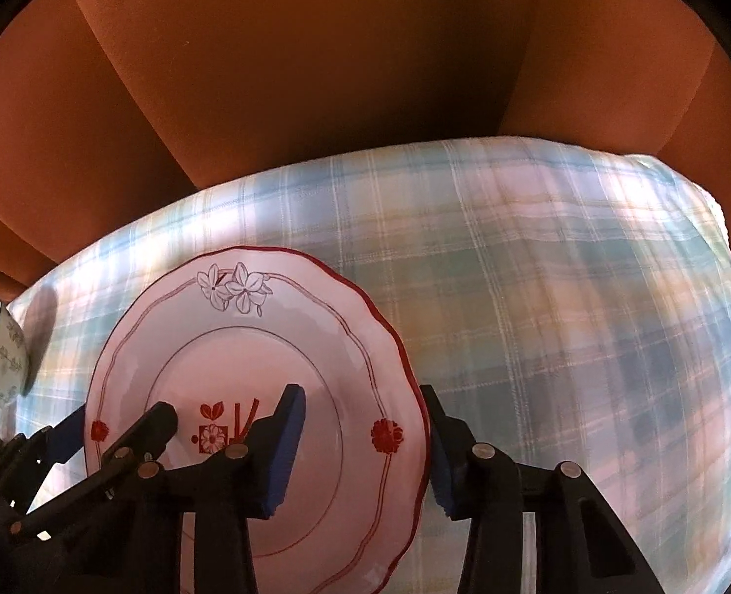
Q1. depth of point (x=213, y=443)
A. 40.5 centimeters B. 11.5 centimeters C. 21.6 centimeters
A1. B

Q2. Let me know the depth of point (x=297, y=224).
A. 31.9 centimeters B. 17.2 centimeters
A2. B

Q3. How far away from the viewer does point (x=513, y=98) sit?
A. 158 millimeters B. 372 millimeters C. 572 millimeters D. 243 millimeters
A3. A

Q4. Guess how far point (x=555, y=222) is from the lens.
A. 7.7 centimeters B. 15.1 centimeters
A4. B

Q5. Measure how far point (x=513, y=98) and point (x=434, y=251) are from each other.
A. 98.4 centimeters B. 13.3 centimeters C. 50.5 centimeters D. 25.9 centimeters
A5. B

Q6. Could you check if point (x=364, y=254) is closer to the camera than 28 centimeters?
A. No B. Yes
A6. B

